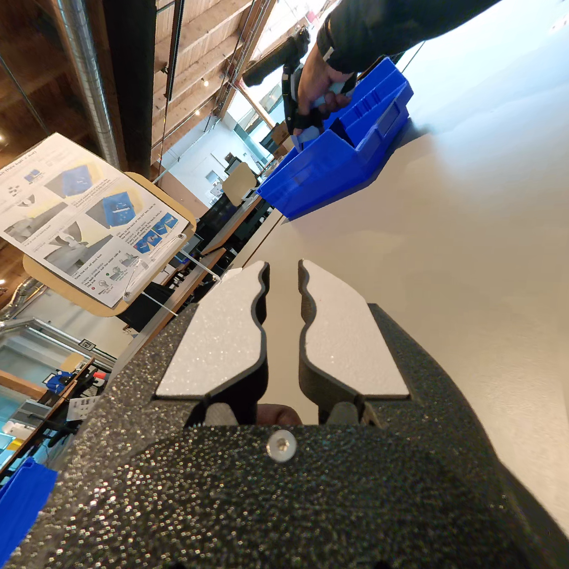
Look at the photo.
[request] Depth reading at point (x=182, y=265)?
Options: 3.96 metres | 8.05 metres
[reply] 3.96 metres
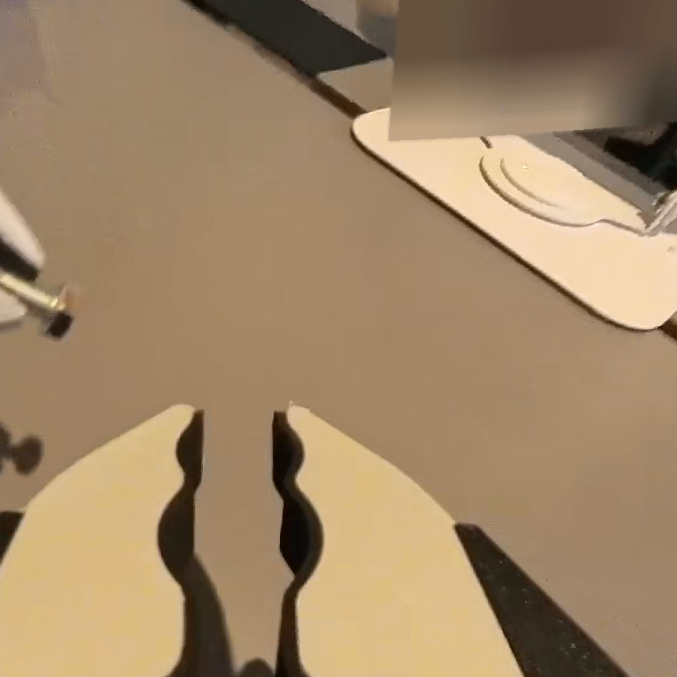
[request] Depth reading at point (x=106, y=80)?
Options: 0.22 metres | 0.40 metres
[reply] 0.40 metres
